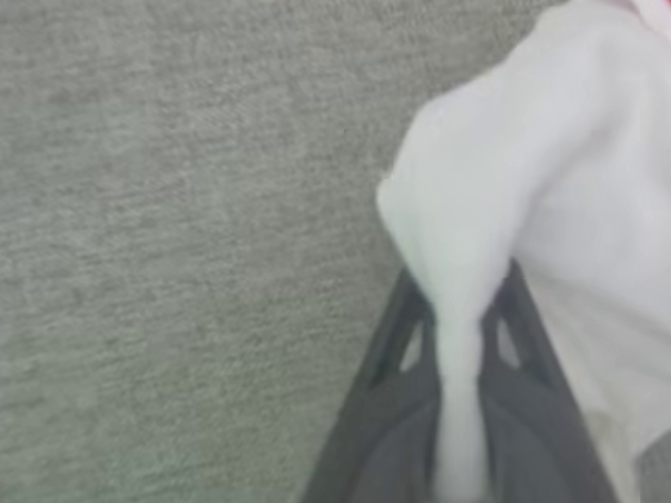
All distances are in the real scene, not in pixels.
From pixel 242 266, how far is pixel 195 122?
2.7cm

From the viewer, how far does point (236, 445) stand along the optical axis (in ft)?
0.435

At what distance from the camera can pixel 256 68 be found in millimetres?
138

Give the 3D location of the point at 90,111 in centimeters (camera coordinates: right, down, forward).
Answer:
(-4.2, -2.4, 13.9)

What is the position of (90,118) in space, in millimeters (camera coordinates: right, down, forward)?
(-42, -23, 139)

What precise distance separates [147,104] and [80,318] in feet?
0.125

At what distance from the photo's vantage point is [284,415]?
0.133 metres

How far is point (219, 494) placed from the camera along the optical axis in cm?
13.2

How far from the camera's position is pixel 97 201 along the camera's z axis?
0.137 metres

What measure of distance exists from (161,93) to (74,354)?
4.6 centimetres

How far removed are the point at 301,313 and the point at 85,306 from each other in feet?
0.116

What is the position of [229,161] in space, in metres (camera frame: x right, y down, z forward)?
(-0.018, -0.016, 0.137)

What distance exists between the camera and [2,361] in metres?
0.136

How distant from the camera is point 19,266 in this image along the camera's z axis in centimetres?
13.7

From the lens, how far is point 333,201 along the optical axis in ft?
0.442

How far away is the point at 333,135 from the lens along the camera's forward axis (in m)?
0.136

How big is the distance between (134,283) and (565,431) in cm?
8.5
